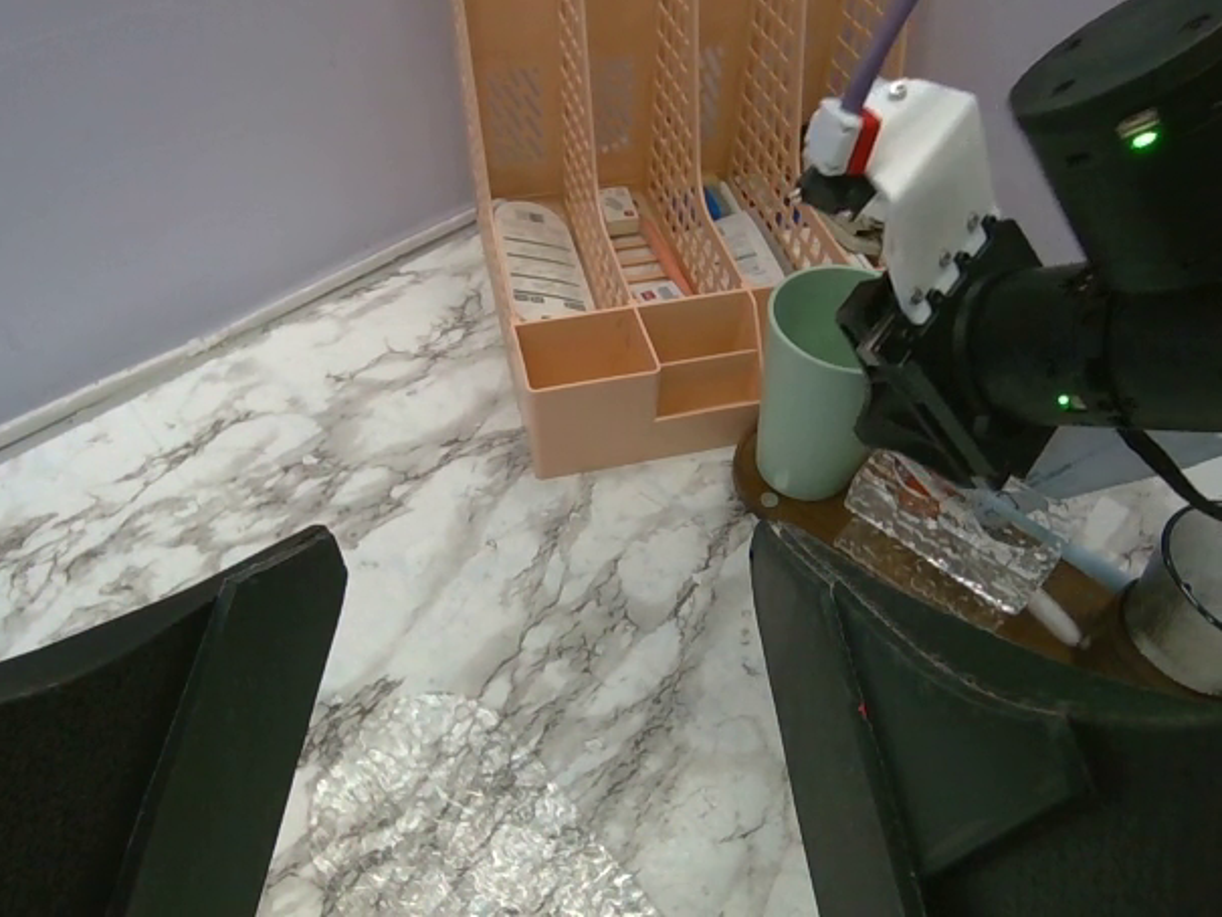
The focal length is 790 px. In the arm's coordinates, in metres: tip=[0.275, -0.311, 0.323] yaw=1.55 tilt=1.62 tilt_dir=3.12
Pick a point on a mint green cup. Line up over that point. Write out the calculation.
Mint green cup: at (810, 453)
Spot straight below the gripper: (569, 915)
Offset right in the image ≈ 0.140 m
Offset up in the image ≈ 0.216 m
Image right, in the arm's axes = (cos(yaw), sin(yaw)) = (cos(1.55), sin(1.55)) = (0.021, 1.000)
Image up, in the arm's axes = (-sin(yaw), cos(yaw)) = (-1.000, 0.021)
Move = offset right × image right + offset up × image up = 0.140 × (0.021, 1.000) + 0.216 × (-1.000, 0.021) = (-0.213, 0.145) m
Target = tip + move = (0.275, -0.311) + (-0.213, 0.145) = (0.062, -0.166) m
Length of the move = √((-0.213)² + 0.145²) = 0.258 m
Lined up before moving (within 0.02 m)? 0.258 ≥ 0.02, so no
